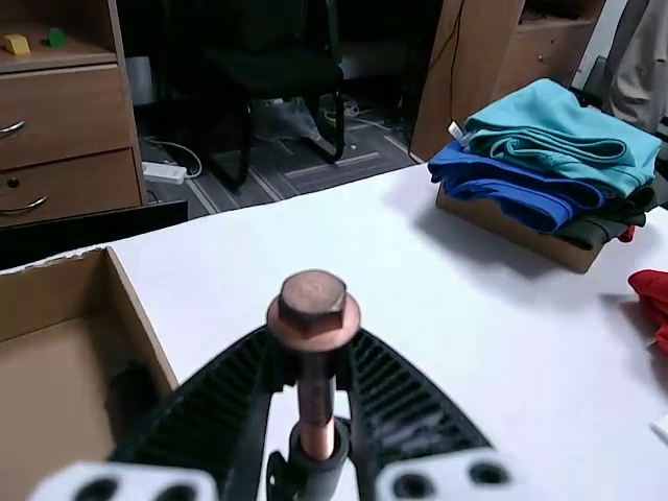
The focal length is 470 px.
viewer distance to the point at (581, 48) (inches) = 75.1
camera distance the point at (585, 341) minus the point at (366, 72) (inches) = -83.8
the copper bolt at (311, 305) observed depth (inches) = 4.4
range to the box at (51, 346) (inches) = 11.9
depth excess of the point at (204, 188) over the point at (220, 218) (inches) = 51.3
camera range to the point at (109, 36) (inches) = 38.3
